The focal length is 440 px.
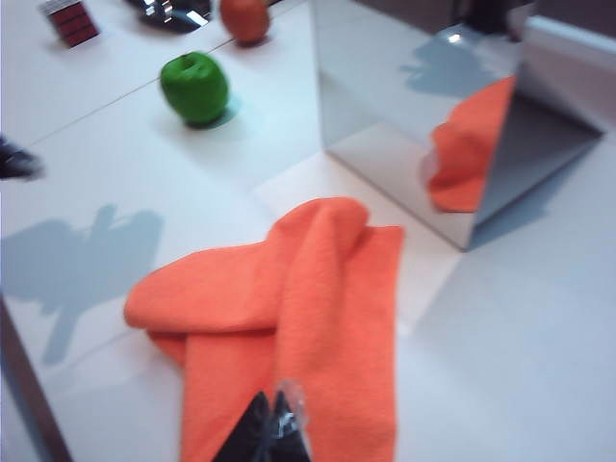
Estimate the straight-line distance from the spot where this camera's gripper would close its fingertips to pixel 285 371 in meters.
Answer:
0.20

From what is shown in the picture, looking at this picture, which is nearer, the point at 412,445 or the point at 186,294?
the point at 412,445

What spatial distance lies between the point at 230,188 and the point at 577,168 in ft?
1.14

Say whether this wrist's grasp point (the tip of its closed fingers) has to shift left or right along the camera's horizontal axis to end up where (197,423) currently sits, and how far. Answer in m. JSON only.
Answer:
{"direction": "left", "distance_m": 0.070}

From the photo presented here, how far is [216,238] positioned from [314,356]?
0.18 m

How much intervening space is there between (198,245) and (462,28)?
293 millimetres

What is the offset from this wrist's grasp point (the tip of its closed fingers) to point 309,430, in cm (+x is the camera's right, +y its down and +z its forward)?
(0.6, 9.0, 18.2)

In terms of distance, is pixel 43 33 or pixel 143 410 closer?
pixel 143 410

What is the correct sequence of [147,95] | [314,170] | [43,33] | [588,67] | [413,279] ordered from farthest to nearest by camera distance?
[43,33] → [147,95] → [588,67] → [314,170] → [413,279]

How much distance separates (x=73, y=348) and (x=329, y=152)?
308 mm

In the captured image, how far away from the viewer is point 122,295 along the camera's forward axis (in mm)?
400

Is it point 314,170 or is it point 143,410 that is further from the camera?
point 314,170

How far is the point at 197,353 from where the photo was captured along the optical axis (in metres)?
0.33

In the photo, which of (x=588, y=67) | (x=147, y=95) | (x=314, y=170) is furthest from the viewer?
(x=147, y=95)

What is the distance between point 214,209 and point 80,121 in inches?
10.81

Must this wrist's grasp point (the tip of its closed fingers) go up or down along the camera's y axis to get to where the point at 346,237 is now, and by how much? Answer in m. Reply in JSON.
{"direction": "up", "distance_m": 0.031}

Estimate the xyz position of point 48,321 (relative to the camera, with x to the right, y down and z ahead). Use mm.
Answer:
(-236, 82, 392)

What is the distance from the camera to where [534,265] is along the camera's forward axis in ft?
1.20

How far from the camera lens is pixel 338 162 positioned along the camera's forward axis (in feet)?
1.56

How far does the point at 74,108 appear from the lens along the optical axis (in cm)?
60.8

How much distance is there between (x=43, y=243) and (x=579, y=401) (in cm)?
49.5

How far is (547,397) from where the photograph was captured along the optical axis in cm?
30.0

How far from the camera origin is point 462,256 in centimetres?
37.9

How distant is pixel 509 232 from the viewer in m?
0.39

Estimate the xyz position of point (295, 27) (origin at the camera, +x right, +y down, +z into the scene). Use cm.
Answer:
(-2.7, -31.0, 67.4)

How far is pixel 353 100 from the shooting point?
0.39m

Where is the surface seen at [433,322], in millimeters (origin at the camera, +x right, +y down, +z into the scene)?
(94, 73, 344)
